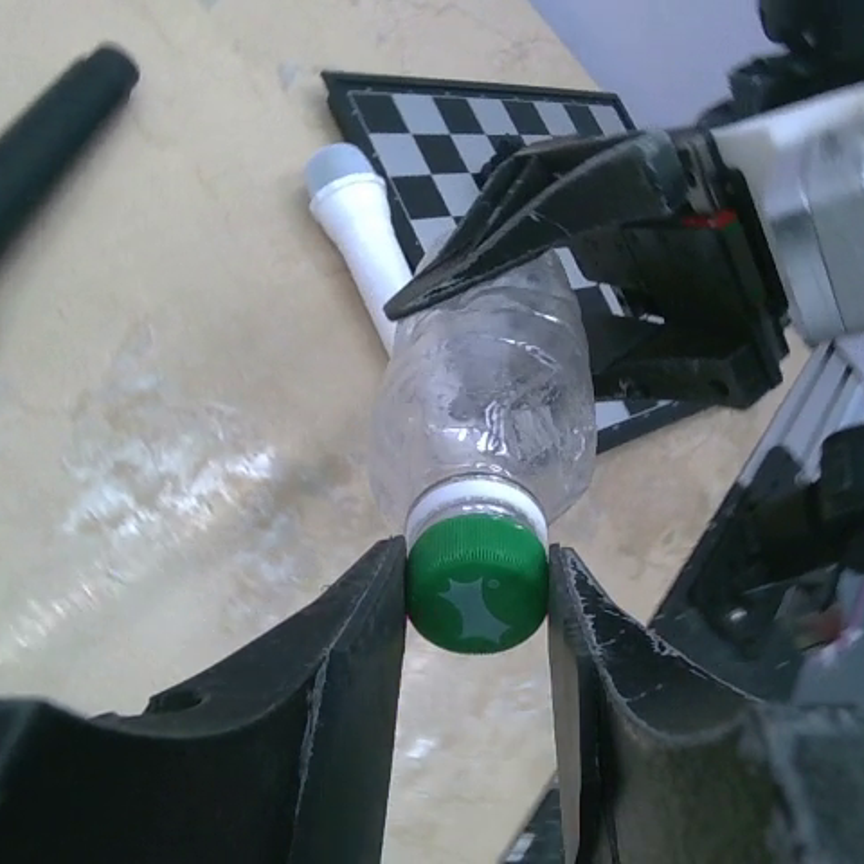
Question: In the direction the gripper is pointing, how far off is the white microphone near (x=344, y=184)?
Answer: ~31.5 centimeters

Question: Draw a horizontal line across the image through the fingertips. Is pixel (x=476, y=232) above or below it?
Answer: above

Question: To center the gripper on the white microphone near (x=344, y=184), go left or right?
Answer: left

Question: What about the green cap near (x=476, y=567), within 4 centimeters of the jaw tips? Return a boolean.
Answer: true

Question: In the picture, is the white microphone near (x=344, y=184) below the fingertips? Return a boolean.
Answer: false

